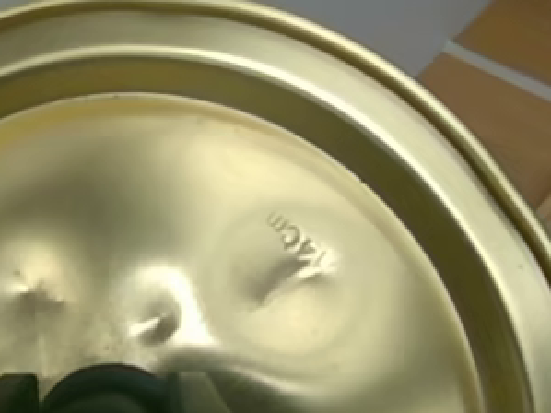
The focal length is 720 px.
Measured from the camera, the gold lid at 140,338 is 0.147 m away.
Relative to the camera, the spot at 52,367 sits at a depth of 0.145 m.
Between the spot at 212,133 and the spot at 104,406, the one more in the foreground is the spot at 104,406.
Looking through the camera, the spot at 46,172 is about 0.152 m away.
The 3D distance between the spot at 46,172 and the gold lid at 140,338 comes to 0.042 m.
The estimated depth of the spot at 426,124 from the camera is 0.149 m.
From the lens, the spot at 105,70 is about 0.151 m away.
